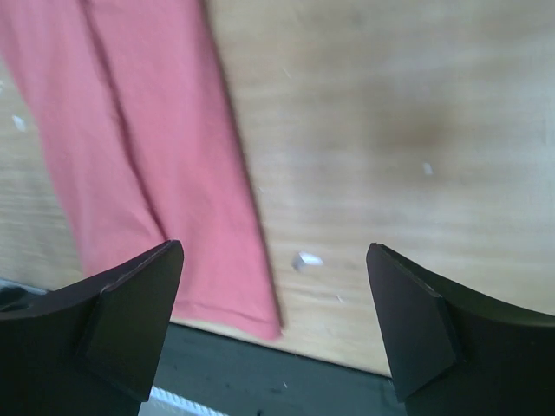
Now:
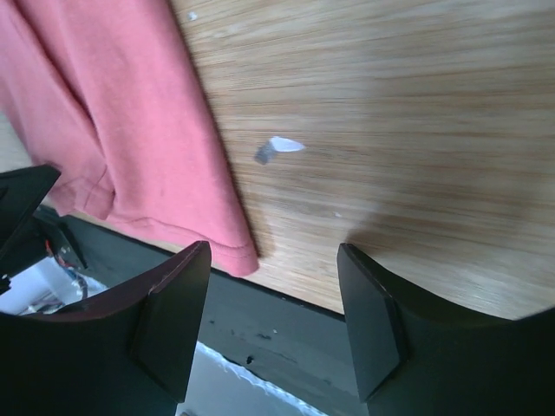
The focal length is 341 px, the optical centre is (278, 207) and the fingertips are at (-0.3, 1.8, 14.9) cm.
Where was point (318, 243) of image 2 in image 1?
[327, 317]
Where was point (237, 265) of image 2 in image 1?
[262, 333]
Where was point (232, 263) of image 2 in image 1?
[260, 331]
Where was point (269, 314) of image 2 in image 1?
[281, 371]
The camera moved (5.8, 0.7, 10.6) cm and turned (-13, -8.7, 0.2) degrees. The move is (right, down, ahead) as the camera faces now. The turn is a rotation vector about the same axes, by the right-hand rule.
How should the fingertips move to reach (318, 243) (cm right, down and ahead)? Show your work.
In image 1: (327, 317)
Lens distortion: small
Without the rotation = (327, 317) rotated by (13, 8.7, -0.2) degrees = (378, 238)
Parallax in x = 378 − 318 = 60 px
Pixels from centre = 378 − 278 = 100 px
Depth = (focal length × move right − pixels from centre × move ahead) ÷ parallax = (341 × 5.8 − 100 × 10.6) ÷ 60 = (1977.8 − 1060) ÷ 60 = 917.8 ÷ 60 = 15.3 cm
Right of the camera = (x − centre x) × depth ÷ focal length = (318 − 278) × 15.3 ÷ 341 = 1.8 cm
Down from the camera = (y − centre y) × depth ÷ focal length = (243 − 207) × 15.3 ÷ 341 = 1.6 cm
From the fingertips = (right, down, depth) − fingertips = (1.8, 1.6, 15.3) − (-0.3, 1.8, 14.9) = (2.1, -0.2, 0.4) cm
Would the fingertips close on that exact spot? maybe
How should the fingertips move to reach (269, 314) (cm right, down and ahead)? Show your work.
In image 1: (281, 371)
Lens distortion: small
Without the rotation = (281, 371) rotated by (13, 8.7, -0.2) degrees = (332, 285)
Parallax in x = 332 − 269 = 63 px
Pixels from centre = 332 − 278 = 54 px
Depth = (focal length × move right − pixels from centre × move ahead) ÷ parallax = (341 × 5.8 − 54 × 10.6) ÷ 63 = (1977.8 − 572.4) ÷ 63 = 1405.4 ÷ 63 = 22.3 cm
Right of the camera = (x − centre x) × depth ÷ focal length = (269 − 278) × 22.3 ÷ 341 = -0.6 cm
Down from the camera = (y − centre y) × depth ÷ focal length = (314 − 207) × 22.3 ÷ 341 = 7.0 cm
From the fingertips = (right, down, depth) − fingertips = (-0.6, 7.0, 22.3) − (-0.3, 1.8, 14.9) = (-0.3, 5.2, 7.4) cm
Would the fingertips close on that exact spot? no
